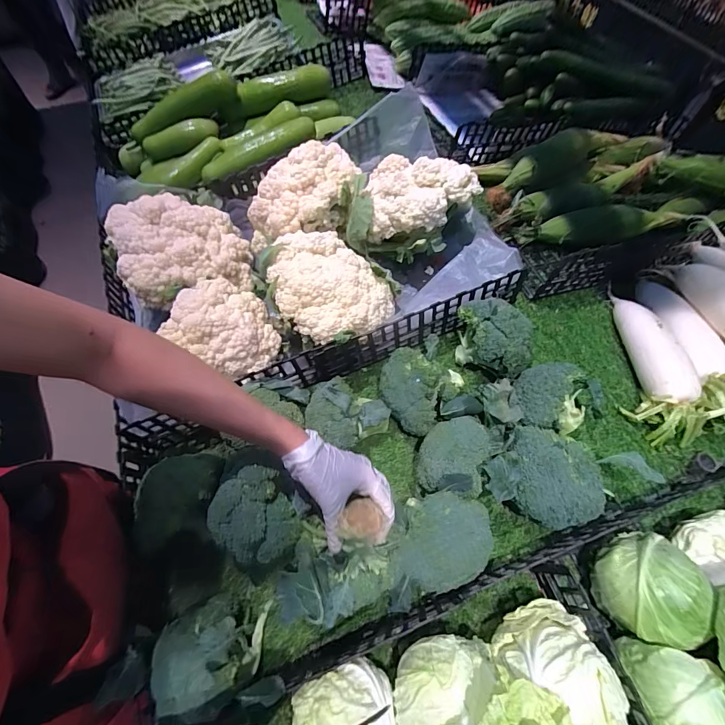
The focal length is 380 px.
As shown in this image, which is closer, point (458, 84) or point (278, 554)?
point (278, 554)

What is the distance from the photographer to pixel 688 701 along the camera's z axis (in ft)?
1.238

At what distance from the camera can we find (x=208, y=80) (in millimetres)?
889

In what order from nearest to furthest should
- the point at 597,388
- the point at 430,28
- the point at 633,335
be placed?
the point at 597,388
the point at 633,335
the point at 430,28

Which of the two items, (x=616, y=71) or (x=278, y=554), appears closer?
(x=278, y=554)

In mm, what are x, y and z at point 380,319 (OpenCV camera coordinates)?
(29, -70, 628)

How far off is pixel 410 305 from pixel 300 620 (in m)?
0.504

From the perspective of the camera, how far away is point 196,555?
1.862 ft

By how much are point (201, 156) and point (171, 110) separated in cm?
21.6

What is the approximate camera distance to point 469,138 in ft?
2.689

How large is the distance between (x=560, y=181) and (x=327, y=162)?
1.559 feet

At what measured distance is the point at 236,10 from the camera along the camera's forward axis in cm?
121.9

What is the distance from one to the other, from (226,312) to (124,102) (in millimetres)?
895

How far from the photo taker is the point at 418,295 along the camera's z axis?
684 mm

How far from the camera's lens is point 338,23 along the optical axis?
1.232 m

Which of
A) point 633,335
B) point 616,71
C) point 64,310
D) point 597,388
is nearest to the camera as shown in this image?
point 64,310

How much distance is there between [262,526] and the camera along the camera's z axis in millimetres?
447

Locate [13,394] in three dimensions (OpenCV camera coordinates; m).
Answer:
(-1.174, 0.107, 1.293)

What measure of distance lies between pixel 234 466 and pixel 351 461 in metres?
0.161

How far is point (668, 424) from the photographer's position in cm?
54.0

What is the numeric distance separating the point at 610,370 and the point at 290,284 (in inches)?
20.86

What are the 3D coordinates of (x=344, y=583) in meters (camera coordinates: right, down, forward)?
(-0.020, 0.238, 0.414)

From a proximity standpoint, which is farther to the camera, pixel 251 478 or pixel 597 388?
pixel 597 388
